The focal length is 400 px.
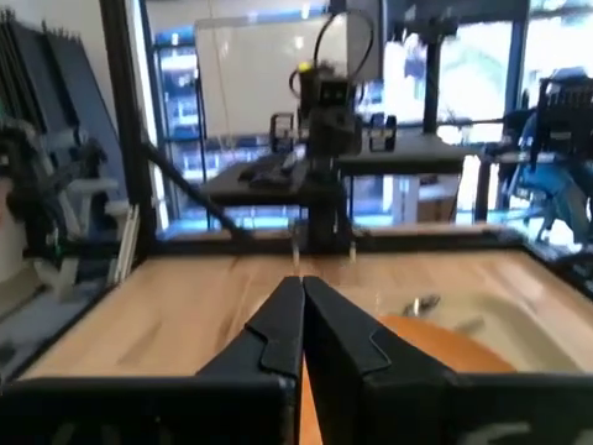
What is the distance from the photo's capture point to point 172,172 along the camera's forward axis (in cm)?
76.2

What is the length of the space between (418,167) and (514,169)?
2.651m

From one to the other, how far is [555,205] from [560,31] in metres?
1.454

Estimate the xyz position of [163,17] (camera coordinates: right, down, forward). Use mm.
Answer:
(-1154, -1772, 3386)

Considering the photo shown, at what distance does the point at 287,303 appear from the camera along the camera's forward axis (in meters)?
0.086

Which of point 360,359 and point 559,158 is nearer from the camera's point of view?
point 360,359

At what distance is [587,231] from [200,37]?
329.2 centimetres

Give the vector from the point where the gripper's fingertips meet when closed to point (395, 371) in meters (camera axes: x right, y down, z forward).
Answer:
(0.012, 0.003, -0.049)

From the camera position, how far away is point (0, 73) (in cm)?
236.9

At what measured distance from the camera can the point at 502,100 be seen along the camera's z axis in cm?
356.6

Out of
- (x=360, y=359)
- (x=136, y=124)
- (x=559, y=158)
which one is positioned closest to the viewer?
(x=360, y=359)

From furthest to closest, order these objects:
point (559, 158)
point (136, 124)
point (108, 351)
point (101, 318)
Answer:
1. point (559, 158)
2. point (136, 124)
3. point (101, 318)
4. point (108, 351)

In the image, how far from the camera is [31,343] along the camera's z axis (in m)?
0.491

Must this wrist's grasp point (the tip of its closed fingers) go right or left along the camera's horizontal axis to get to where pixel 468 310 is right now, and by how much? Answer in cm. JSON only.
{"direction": "right", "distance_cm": 23.3}

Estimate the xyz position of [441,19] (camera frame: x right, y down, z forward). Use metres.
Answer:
(0.447, -0.630, 1.275)

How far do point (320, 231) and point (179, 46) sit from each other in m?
3.189

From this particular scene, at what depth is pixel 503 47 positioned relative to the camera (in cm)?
344.7

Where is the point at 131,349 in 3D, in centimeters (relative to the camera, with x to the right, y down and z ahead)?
(-21.2, 16.2, 49.7)

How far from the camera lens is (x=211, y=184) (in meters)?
1.198

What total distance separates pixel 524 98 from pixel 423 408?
412.8 cm

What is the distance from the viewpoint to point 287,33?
3.233 metres

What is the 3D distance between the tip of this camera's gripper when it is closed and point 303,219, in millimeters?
791

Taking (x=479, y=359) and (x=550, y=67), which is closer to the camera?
(x=479, y=359)

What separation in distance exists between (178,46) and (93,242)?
9.986ft

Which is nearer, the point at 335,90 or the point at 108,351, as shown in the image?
the point at 108,351

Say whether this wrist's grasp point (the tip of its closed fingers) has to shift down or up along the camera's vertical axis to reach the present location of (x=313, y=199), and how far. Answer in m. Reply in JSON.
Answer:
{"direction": "up", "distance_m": 0.062}

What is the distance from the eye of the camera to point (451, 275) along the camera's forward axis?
0.692 meters
